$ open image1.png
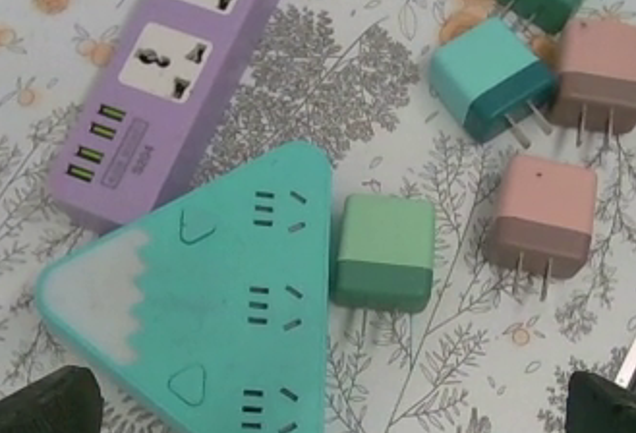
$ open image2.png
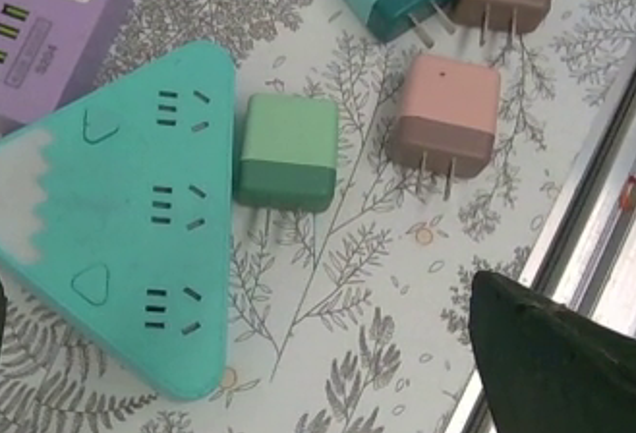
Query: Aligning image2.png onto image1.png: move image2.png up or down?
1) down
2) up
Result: 1
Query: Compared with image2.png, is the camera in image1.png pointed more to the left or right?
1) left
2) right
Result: 1
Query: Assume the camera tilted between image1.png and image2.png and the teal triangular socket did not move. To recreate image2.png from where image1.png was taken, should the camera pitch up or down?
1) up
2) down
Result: 2
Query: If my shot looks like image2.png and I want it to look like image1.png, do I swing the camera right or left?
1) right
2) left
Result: 2
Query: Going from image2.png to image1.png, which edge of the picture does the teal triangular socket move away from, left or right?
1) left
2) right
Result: 1
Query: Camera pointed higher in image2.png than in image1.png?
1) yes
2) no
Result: 2
